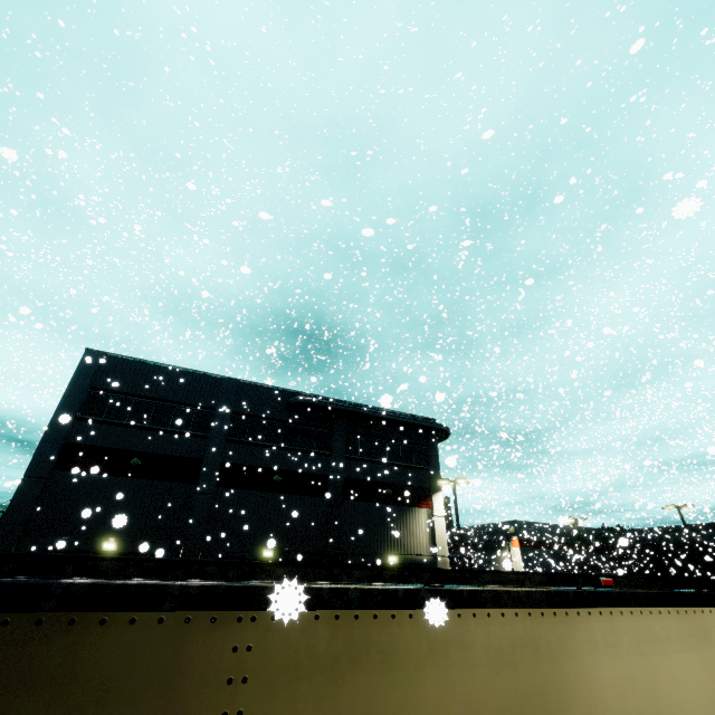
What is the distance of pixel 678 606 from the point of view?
3084mm

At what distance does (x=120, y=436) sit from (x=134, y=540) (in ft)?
18.6

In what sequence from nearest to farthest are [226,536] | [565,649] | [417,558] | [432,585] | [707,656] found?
[432,585] → [565,649] → [707,656] → [226,536] → [417,558]

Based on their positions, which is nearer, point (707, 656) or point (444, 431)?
point (707, 656)

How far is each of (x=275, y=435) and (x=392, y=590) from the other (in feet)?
75.2

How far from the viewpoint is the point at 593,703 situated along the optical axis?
2391 mm

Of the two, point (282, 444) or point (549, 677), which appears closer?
point (549, 677)

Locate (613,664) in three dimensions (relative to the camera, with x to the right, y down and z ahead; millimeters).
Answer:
(1856, 2220, 2588)

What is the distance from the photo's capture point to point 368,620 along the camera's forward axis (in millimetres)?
2074

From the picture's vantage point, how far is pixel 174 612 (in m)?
1.75

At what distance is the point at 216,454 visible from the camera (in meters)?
21.7

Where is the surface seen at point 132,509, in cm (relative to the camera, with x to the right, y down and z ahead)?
(-1191, 807, 1892)

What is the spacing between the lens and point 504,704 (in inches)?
85.1

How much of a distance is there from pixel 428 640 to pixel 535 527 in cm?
6089

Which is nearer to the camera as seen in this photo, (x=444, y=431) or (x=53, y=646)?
(x=53, y=646)

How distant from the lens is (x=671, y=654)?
112 inches

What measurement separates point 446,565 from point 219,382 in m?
19.7

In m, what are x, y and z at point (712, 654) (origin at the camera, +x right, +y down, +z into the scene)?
(2.98, 2.49, 3.00)

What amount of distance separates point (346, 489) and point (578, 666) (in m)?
22.8

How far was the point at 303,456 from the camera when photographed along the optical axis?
2402 cm

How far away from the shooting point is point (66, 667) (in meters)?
1.53

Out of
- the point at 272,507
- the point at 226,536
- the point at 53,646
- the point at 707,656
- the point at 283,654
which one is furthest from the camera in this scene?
the point at 272,507

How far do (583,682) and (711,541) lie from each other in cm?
6887
